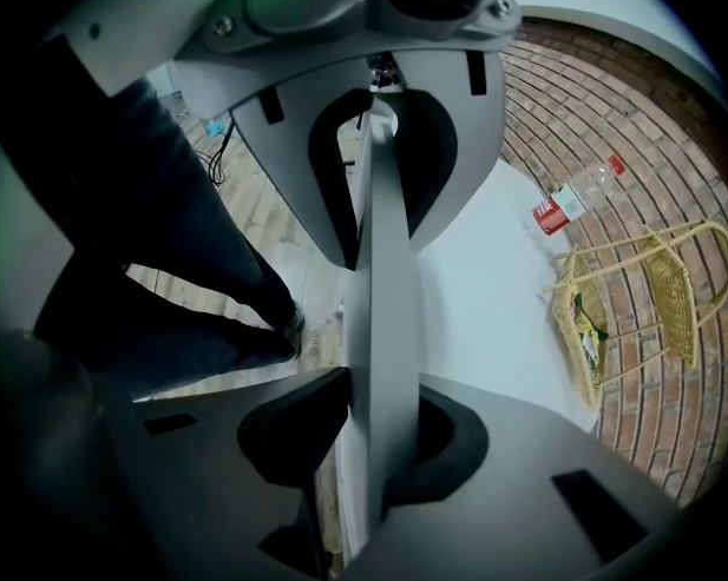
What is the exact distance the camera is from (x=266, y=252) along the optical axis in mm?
886

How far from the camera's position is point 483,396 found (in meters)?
0.06

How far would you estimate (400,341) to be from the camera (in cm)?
6.7

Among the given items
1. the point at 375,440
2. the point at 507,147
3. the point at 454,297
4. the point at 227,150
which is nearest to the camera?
the point at 375,440

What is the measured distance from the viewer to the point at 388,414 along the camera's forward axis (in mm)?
59

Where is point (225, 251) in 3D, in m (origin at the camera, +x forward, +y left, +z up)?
(0.344, 0.313, 0.086)

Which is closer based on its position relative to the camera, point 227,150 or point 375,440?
point 375,440

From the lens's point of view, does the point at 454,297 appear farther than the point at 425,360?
Yes

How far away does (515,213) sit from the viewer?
29.7 centimetres

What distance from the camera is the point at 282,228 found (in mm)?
957

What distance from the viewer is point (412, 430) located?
2.28 inches

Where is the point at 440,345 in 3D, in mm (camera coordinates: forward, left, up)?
(165, -75, -55)

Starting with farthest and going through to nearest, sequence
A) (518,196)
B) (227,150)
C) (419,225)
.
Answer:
(227,150)
(518,196)
(419,225)

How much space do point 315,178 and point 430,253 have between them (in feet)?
0.54

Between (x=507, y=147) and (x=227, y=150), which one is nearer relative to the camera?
(x=507, y=147)

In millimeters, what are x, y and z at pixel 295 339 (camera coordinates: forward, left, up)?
(808, 323, -236)

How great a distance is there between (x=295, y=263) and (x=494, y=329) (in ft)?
2.98

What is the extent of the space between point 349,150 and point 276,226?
0.91m

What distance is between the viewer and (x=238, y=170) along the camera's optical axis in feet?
3.42

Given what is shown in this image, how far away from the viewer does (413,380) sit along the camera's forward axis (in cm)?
6.3

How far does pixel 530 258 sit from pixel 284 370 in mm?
954

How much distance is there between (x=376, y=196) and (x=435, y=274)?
13.2 centimetres

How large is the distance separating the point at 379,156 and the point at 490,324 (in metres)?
0.21
